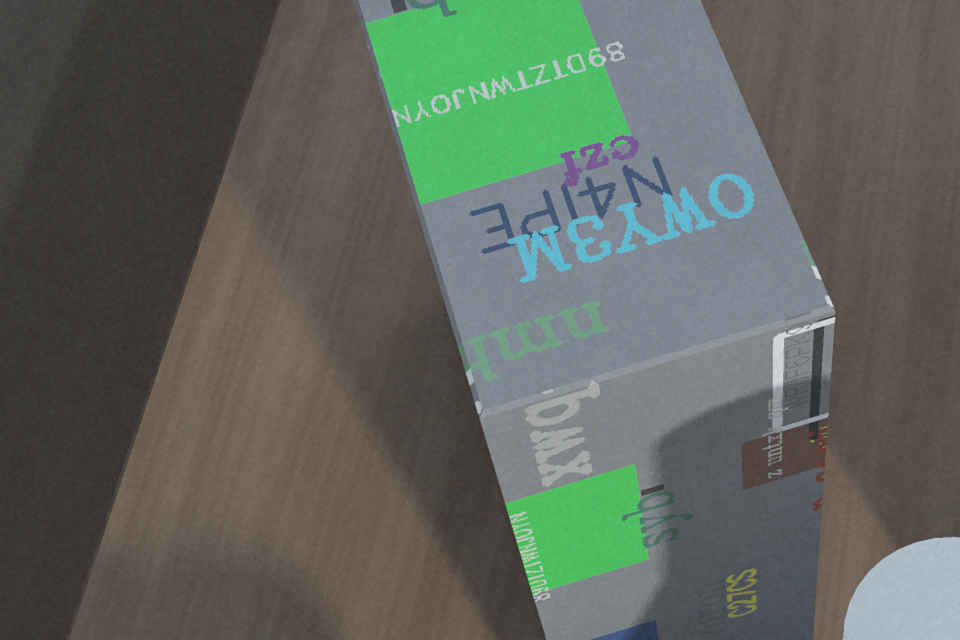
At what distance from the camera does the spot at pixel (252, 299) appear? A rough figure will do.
555 mm

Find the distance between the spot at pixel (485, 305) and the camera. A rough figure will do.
273 mm

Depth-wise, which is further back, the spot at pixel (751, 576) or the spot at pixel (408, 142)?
the spot at pixel (751, 576)

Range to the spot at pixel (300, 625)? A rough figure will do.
500 mm

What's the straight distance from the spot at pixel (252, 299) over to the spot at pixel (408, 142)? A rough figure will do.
273 mm

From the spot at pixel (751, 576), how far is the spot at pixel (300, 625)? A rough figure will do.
188 mm

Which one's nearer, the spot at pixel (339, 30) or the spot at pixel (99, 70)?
the spot at pixel (339, 30)

